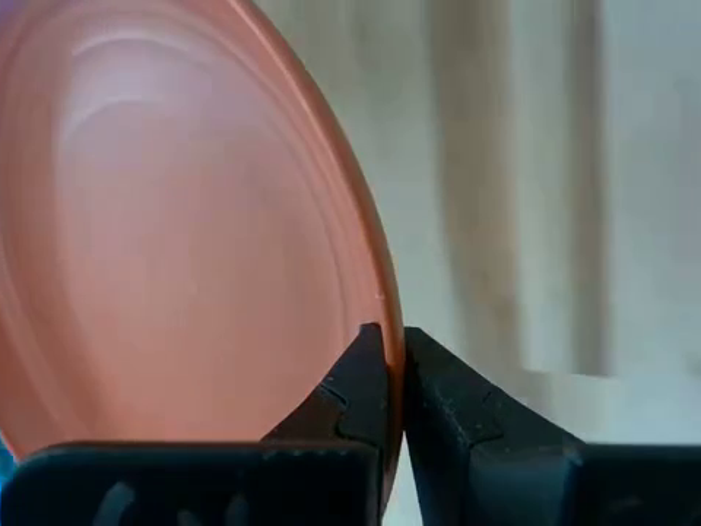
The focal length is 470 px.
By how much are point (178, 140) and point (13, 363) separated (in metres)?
0.116

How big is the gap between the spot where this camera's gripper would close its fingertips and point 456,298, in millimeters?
183

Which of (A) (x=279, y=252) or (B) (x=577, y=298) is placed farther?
(B) (x=577, y=298)

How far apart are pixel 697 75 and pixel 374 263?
0.666 feet

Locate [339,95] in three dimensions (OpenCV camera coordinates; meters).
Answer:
(-0.007, -0.106, 0.301)

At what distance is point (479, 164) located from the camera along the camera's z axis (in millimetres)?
262

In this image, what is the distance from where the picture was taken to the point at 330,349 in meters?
0.123

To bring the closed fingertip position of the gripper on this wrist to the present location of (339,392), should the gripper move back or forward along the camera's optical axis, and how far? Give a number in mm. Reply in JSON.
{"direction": "back", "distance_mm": 37}

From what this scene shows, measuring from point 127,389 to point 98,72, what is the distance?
99 mm

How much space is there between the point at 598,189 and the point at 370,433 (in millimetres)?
217

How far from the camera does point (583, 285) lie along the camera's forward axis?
24.5 cm

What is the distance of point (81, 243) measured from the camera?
14.9cm

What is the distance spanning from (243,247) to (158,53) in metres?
0.052

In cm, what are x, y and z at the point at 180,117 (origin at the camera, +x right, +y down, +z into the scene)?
(-4.4, -3.7, 12.2)

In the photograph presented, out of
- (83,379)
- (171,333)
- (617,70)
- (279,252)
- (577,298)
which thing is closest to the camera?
(279,252)

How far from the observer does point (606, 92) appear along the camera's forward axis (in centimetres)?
22.3

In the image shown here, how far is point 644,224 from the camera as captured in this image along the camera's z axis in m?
0.225

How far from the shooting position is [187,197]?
0.424ft

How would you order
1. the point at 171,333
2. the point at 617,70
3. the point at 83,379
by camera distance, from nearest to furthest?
the point at 171,333 < the point at 83,379 < the point at 617,70

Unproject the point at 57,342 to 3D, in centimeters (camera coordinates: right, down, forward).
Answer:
(-10.4, 2.8, 16.7)

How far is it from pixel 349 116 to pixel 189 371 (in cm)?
20.5

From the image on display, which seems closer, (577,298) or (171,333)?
(171,333)

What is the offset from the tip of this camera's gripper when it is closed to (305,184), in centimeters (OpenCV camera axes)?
(-2.2, -3.8, 0.2)

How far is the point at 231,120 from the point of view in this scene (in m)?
0.115

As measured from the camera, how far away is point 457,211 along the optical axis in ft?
0.898

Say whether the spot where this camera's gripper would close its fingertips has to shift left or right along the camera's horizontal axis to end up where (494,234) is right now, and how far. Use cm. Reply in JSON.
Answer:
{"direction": "right", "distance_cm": 7.0}

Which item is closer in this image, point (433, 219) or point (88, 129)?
point (88, 129)
